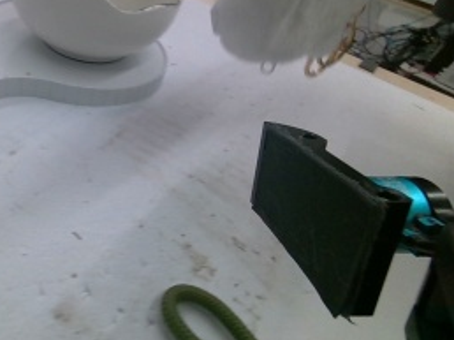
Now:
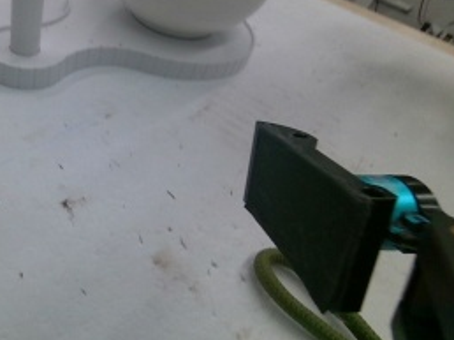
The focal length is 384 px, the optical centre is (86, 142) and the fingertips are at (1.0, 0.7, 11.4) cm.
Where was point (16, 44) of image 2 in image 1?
out of view
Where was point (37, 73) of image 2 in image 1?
out of view
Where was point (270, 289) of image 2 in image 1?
[175, 332]
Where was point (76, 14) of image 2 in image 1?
out of view
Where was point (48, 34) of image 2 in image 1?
out of view
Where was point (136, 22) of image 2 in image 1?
[47, 48]
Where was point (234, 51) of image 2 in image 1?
[146, 73]
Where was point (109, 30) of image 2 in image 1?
[18, 59]
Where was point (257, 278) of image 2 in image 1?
[164, 320]
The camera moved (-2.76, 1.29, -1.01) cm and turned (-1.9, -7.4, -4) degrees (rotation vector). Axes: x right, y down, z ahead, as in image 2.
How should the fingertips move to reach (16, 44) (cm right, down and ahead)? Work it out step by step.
In image 1: out of view, so can't triangulate
Depth by eye: about 24.9 cm
Right of the camera = (x - centre x) * depth / focal length = (16 - 86) * 24.9 / 384 = -4.5 cm
Down from the camera = (y - centre y) * depth / focal length = (44 - 142) * 24.9 / 384 = -6.4 cm
From the fingertips = (right, down, depth) - fingertips = (-4.5, -6.4, 24.9) - (1.0, 0.7, 11.4) = (-5.5, -7.1, 13.5) cm
Between the fingers? no
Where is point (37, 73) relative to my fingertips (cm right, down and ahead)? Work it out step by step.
In image 1: out of view, so can't triangulate
Depth by eye: about 24.5 cm
Right of the camera = (x - centre x) * depth / focal length = (37 - 86) * 24.5 / 384 = -3.1 cm
Down from the camera = (y - centre y) * depth / focal length = (73 - 142) * 24.5 / 384 = -4.4 cm
From the fingertips = (right, down, depth) - fingertips = (-3.1, -4.4, 24.5) - (1.0, 0.7, 11.4) = (-4.1, -5.1, 13.1) cm
Between the fingers? no
